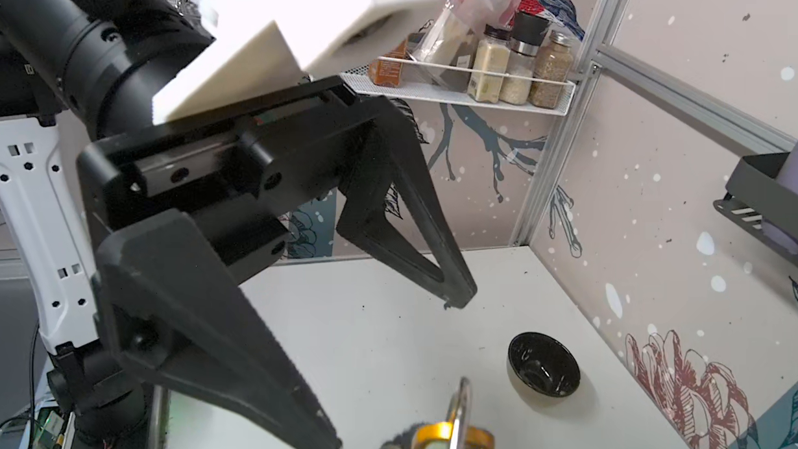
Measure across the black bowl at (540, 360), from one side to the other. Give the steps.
True size ~ 8.2 cm
Edges: (526, 384), (562, 345)
Size in pixels = sqrt((562 - 526)**2 + (384 - 345)**2) = 53 px
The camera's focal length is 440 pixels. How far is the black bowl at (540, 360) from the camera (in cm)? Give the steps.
Depth = focal length * true size / size in pixels = 440 * 8.2 / 53 = 68.1 cm
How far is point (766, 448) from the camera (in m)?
0.63
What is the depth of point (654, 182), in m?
0.78
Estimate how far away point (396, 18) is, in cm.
11.0
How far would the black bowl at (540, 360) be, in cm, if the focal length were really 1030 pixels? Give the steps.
Depth = focal length * true size / size in pixels = 1030 * 8.2 / 53 = 159.4 cm
